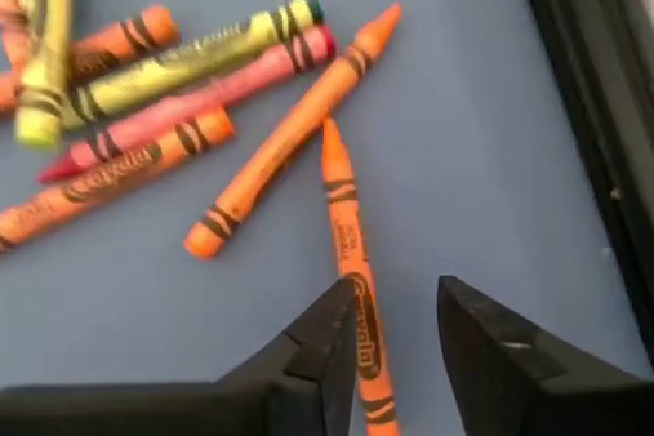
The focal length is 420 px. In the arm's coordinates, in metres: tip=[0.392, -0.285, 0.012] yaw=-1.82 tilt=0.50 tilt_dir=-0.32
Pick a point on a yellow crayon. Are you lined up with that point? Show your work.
Yellow crayon: pixel (43, 79)
Spot straight below the gripper: (389, 301)
Offset right in the picture ≈ -0.092 m
Offset up in the picture ≈ 0.057 m
Picture right, in the arm's axes = (cos(yaw), sin(yaw)) = (cos(-1.82), sin(-1.82)) = (-0.247, -0.969)
Picture up, in the arm's axes = (-sin(yaw), cos(yaw)) = (0.969, -0.247)
Move = offset right * picture right + offset up * picture up = -0.092 * (-0.247, -0.969) + 0.057 * (0.969, -0.247) = (0.078, 0.075) m
Goal = tip + move = (0.392, -0.285) + (0.078, 0.075) = (0.470, -0.210) m
Length of the move = sqrt(0.078^2 + 0.075^2) = 0.108 m
Lined up (within 0.02 m)? 0.108 >= 0.02, so no
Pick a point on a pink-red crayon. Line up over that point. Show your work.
Pink-red crayon: pixel (293, 57)
Spot straight below the gripper: (389, 301)
Offset right in the picture ≈ -0.028 m
Offset up in the picture ≈ 0.069 m
Picture right, in the arm's axes = (cos(yaw), sin(yaw)) = (cos(-1.82), sin(-1.82)) = (-0.247, -0.969)
Picture up, in the arm's axes = (-sin(yaw), cos(yaw)) = (0.969, -0.247)
Move = offset right * picture right + offset up * picture up = -0.028 * (-0.247, -0.969) + 0.069 * (0.969, -0.247) = (0.074, 0.010) m
Goal = tip + move = (0.392, -0.285) + (0.074, 0.010) = (0.466, -0.275) m
Length of the move = sqrt(0.074^2 + 0.010^2) = 0.075 m
Already lined up (within 0.02 m)? 0.075 >= 0.02, so no
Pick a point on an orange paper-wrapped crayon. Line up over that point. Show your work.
Orange paper-wrapped crayon: pixel (127, 40)
Spot straight below the gripper: (389, 301)
Offset right in the picture ≈ -0.075 m
Offset up in the picture ≈ 0.074 m
Picture right, in the arm's axes = (cos(yaw), sin(yaw)) = (cos(-1.82), sin(-1.82)) = (-0.247, -0.969)
Picture up, in the arm's axes = (-sin(yaw), cos(yaw)) = (0.969, -0.247)
Move = offset right * picture right + offset up * picture up = -0.075 * (-0.247, -0.969) + 0.074 * (0.969, -0.247) = (0.090, 0.054) m
Goal = tip + move = (0.392, -0.285) + (0.090, 0.054) = (0.482, -0.231) m
Length of the move = sqrt(0.090^2 + 0.054^2) = 0.105 m
Already lined up (within 0.02 m)? 0.105 >= 0.02, so no
